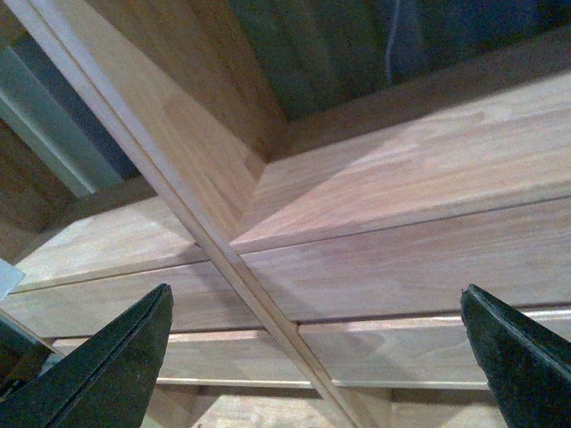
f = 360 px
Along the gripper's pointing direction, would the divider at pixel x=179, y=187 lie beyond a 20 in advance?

No.

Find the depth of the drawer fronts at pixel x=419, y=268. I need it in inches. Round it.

14

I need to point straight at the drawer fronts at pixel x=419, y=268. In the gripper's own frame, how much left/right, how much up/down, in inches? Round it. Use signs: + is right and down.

+5, +6

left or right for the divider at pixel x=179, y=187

left

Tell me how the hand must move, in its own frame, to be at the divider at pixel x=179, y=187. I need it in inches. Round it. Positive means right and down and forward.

-5, +3, +10

